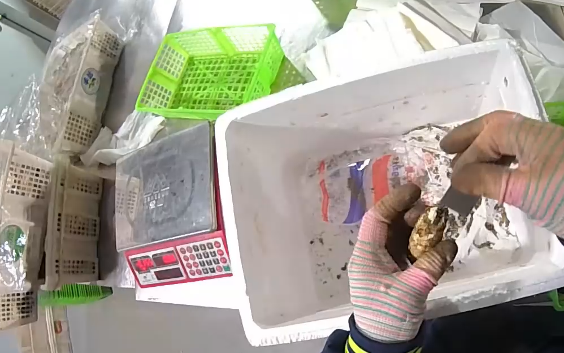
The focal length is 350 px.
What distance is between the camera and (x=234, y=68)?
823mm

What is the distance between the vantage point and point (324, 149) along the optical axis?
2.078ft

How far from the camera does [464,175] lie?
215 millimetres

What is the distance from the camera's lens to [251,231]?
1.522 feet

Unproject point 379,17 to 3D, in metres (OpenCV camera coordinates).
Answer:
(0.183, -0.346, 0.669)

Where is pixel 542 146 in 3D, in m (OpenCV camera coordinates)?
(0.165, -0.026, 0.179)

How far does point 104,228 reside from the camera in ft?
2.965

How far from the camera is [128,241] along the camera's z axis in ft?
2.343

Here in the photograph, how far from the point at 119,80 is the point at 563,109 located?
1.170 m

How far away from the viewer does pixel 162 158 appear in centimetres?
71.5

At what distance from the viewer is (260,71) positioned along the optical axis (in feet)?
2.218

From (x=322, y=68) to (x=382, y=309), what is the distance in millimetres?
578

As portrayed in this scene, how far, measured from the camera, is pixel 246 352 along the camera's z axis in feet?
4.639

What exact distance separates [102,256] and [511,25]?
1.171m

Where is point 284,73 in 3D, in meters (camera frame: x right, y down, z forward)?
(-0.003, -0.230, 0.764)
